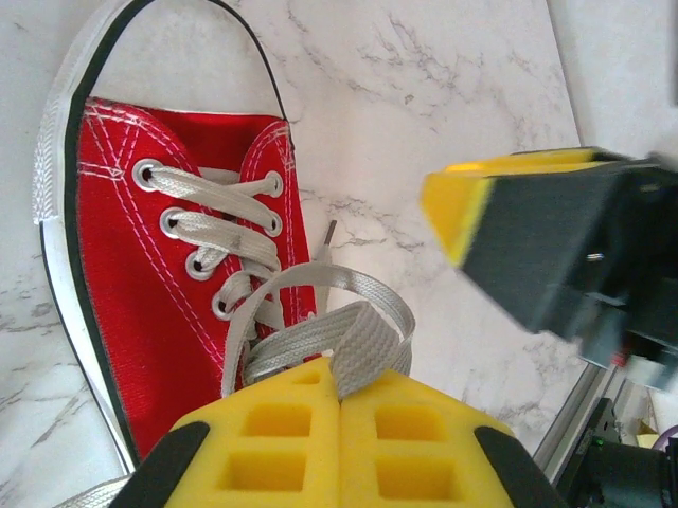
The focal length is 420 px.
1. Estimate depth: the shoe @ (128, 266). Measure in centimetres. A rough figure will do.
12 centimetres.
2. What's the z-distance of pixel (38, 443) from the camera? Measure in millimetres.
128 millimetres.
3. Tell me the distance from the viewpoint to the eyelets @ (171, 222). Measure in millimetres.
133 millimetres.
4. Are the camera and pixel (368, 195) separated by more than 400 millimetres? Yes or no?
No.
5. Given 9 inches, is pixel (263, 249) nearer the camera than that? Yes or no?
Yes.
